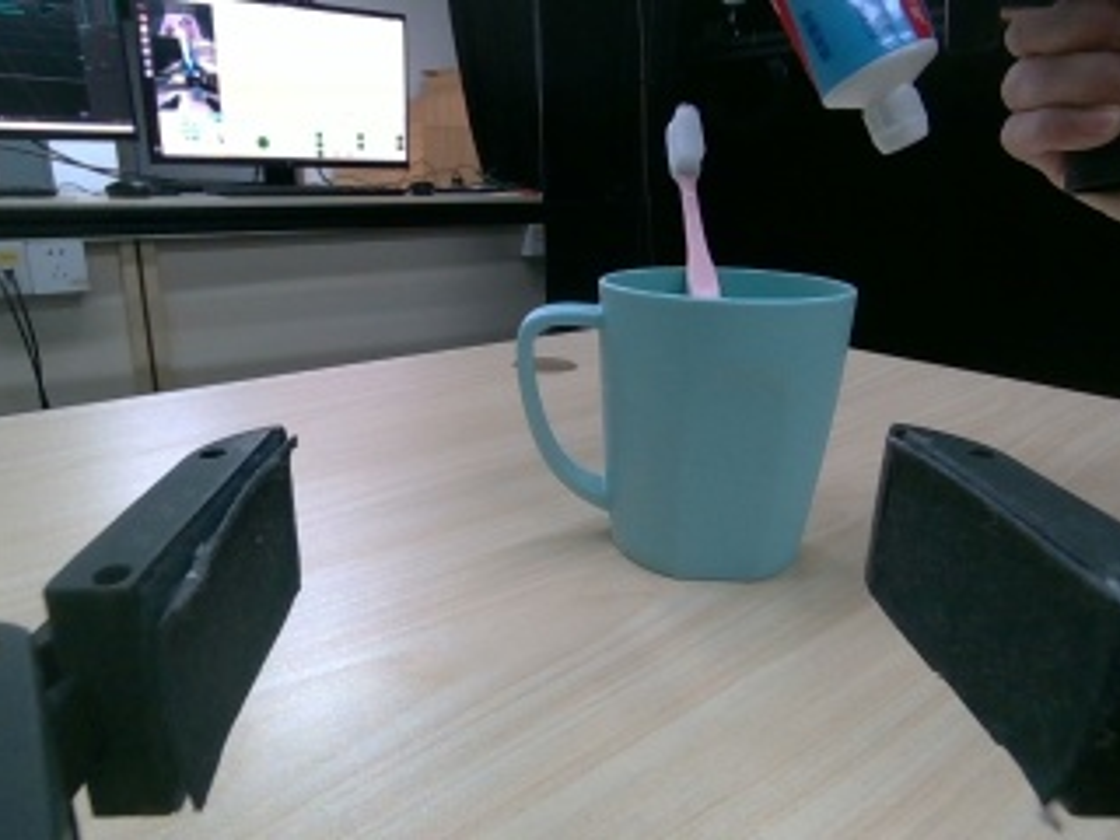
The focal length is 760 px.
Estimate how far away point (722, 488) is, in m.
0.253
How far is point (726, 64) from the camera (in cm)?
145.3
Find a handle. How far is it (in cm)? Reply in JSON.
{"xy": [551, 316], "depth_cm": 27.2}
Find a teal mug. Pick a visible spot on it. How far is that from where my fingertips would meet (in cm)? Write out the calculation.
Where the fingertips would meet: at (573, 471), depth ≈ 11.4 cm
Teal mug: at (722, 365), depth ≈ 23.6 cm
Ahead = object depth − fingertip depth = 23.6 − 11.4 = 12.2 cm
Right of the fingertips ≈ 5.7 cm
Down from the fingertips ≈ -2.5 cm
Distance = √(ahead² + right² + down²) = √(12.2² + 5.7² + (-2.5)²) = 13.7 cm
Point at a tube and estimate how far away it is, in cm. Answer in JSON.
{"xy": [859, 40], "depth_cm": 24.0}
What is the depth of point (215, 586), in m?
0.074
